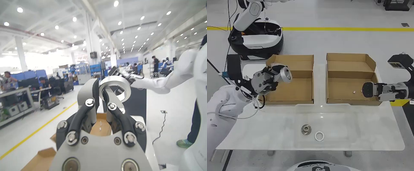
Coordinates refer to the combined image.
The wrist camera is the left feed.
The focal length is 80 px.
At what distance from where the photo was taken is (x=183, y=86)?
3.04 m

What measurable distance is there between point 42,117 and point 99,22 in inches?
248.43

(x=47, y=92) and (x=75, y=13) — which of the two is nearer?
(x=47, y=92)

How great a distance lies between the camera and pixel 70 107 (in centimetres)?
270.2

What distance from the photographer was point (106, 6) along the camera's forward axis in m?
4.37

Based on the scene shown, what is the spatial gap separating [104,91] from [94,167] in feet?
0.28

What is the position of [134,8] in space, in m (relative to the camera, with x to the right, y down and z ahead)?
(2.045, -4.858, 4.416)

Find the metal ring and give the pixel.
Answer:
(113,79)

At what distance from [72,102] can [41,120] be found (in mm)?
1235

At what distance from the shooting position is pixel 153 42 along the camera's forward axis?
679.6cm

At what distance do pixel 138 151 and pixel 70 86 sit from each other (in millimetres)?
5073

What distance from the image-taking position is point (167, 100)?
89.16 inches

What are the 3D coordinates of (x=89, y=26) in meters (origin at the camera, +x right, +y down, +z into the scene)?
(-0.844, -4.204, 5.303)

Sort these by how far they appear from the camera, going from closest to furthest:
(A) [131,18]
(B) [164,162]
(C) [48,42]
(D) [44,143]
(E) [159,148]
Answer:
(B) [164,162], (E) [159,148], (D) [44,143], (A) [131,18], (C) [48,42]

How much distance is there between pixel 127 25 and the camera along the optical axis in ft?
19.98

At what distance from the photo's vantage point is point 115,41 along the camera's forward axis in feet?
24.64

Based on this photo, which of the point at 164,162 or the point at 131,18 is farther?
the point at 131,18

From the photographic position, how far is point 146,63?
6.45 m
